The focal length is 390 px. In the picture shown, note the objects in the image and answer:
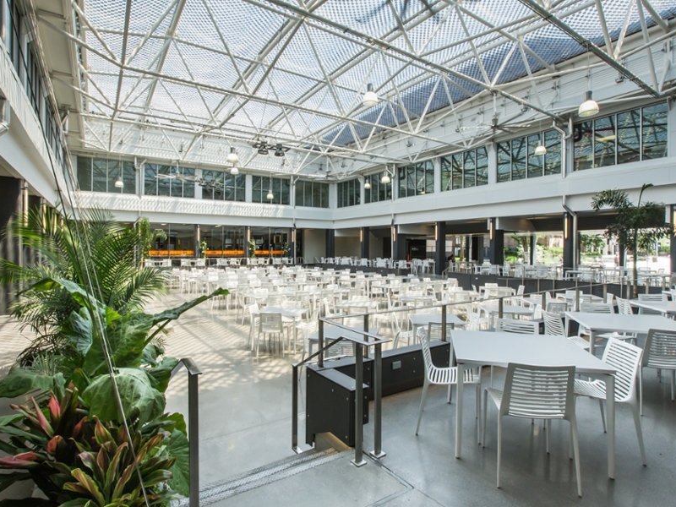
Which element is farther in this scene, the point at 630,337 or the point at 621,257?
the point at 621,257

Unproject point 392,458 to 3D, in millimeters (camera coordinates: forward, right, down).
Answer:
(2801, 389, 1460)

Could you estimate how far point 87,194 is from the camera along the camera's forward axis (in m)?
20.0

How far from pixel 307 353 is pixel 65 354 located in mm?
3043

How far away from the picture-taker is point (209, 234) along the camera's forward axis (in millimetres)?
24673

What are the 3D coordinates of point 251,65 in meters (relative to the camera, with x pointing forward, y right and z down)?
(11.84, -2.61, -5.66)

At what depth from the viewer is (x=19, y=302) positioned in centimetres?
439

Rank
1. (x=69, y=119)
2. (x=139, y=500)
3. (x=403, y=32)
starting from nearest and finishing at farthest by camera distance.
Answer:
(x=139, y=500), (x=403, y=32), (x=69, y=119)

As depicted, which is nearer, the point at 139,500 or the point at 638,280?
the point at 139,500

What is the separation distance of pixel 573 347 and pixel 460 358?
3.83 feet

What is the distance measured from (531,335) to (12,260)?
984 centimetres

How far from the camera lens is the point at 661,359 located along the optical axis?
3.62 metres

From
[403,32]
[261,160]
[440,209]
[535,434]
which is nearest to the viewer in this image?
[535,434]

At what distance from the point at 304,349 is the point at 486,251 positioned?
2198 centimetres

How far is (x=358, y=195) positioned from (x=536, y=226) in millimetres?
10987

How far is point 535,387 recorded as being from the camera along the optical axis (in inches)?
99.9

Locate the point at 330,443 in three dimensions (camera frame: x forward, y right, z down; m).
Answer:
(3.19, -0.06, 1.54)

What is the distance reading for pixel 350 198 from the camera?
26750 millimetres

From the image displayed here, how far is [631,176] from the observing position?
41.1ft

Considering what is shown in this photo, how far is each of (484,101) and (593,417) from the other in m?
16.1

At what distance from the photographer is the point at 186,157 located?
2178 cm

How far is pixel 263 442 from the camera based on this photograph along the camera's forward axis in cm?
348

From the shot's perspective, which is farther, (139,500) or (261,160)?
(261,160)
